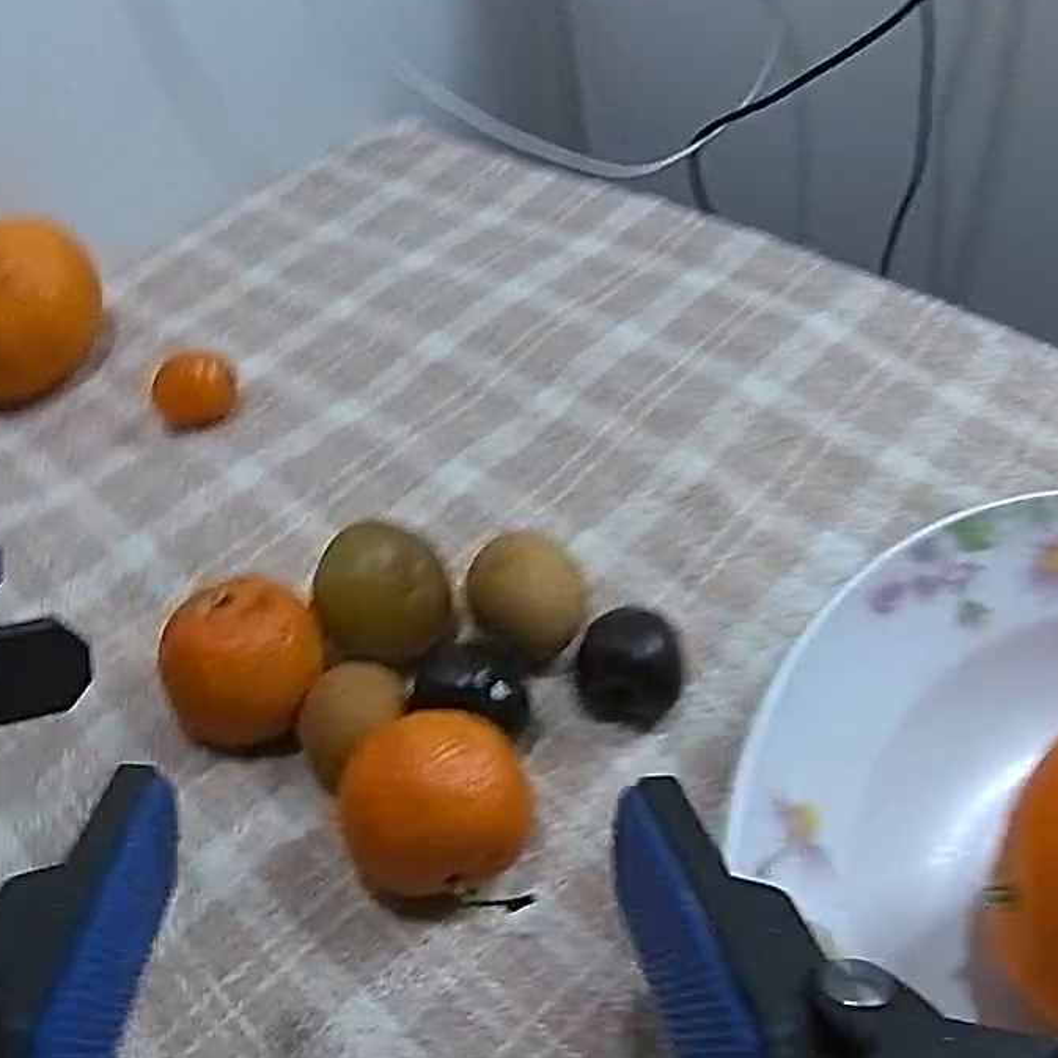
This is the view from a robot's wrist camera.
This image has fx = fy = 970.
Which has the narrower real-world width, the large orange near <7, 323> or the tangerine near <242, 656>? Return JSON.
Answer:
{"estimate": "tangerine"}
Compared with the white flowered plate near <898, 734>, is the tangerine near <242, 656> on the right or the left in the picture? Return JSON.
Answer:
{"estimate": "left"}
Locate the tangerine near <242, 656> first; is the large orange near <7, 323> on its left or right side in the image? Return JSON.
Answer:
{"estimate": "left"}
Camera-relative depth: does the large orange near <7, 323> move closer or farther to get to the tangerine near <242, 656>? Return JSON.
Answer:
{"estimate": "closer"}
Relative to the tangerine near <242, 656>, is the large orange near <7, 323> up or down in the image? Return JSON.
Answer:
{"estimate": "up"}
